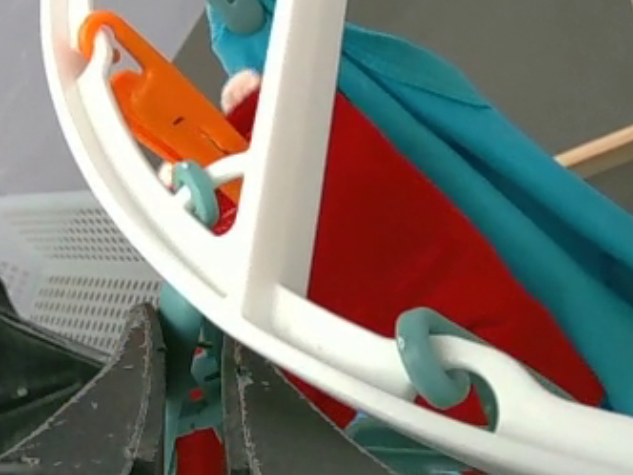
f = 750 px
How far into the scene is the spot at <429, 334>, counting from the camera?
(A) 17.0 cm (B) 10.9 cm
B
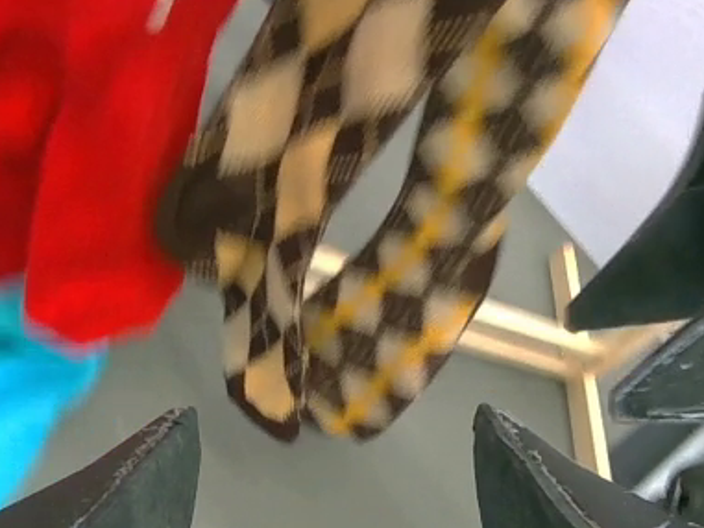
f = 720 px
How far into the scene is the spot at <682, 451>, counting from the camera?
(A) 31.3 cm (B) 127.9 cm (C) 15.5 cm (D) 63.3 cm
D
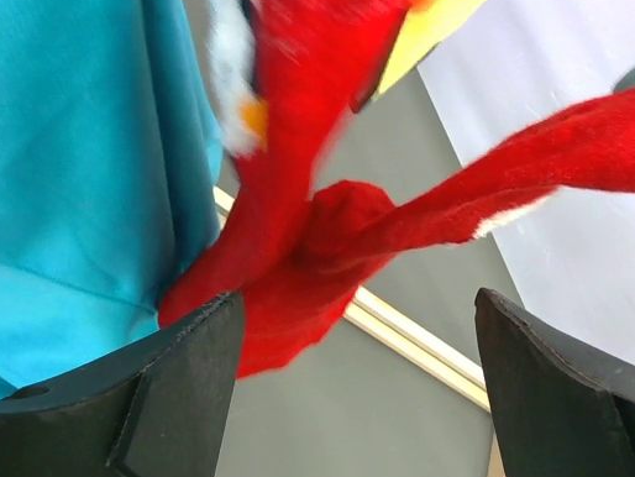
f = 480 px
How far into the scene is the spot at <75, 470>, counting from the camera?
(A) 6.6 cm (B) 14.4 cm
A
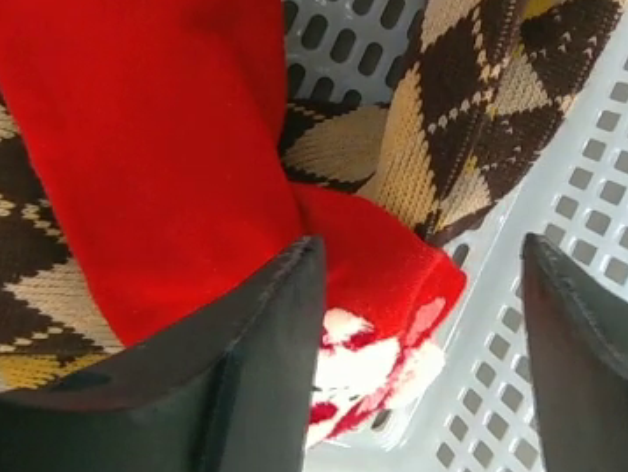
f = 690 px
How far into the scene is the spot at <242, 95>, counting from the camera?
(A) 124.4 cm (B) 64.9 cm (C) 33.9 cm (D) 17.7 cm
D
